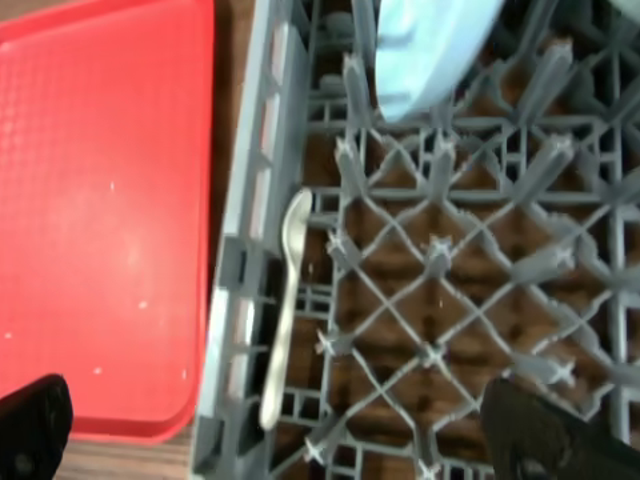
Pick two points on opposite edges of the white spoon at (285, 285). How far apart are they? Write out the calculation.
Physical span ≈ 15.8 cm
Edges: (264, 428), (300, 189)
Apparent span = √((300 − 264)² + (428 − 189)²) = 242 px
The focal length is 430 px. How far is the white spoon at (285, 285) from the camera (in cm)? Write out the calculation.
Distance = focal length × physical span / apparent span = 430 × 15.8 / 242 = 28.1 cm
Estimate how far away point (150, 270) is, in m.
0.36
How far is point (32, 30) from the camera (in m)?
0.46
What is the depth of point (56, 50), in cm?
44.8
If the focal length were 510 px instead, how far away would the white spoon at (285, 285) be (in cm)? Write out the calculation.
Distance = focal length × physical span / apparent span = 510 × 15.8 / 242 = 33.3 cm
